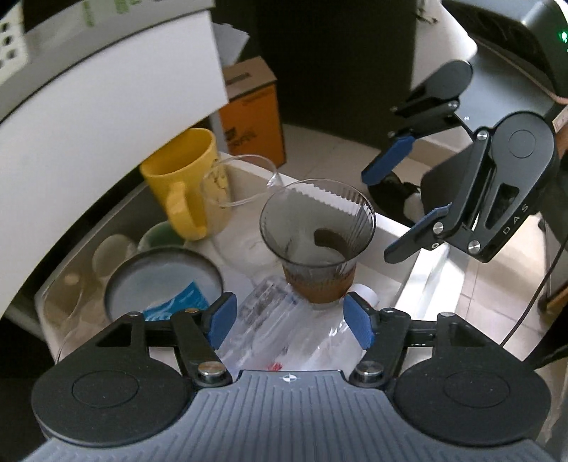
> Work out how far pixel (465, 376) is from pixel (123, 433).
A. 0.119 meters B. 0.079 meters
B
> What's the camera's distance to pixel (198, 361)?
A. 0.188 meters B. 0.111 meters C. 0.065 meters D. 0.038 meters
C
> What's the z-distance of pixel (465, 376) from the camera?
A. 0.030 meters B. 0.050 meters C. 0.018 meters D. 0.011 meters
B
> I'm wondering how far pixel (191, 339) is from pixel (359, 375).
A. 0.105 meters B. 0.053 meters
B
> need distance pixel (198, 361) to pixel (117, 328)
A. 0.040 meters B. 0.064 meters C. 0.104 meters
A
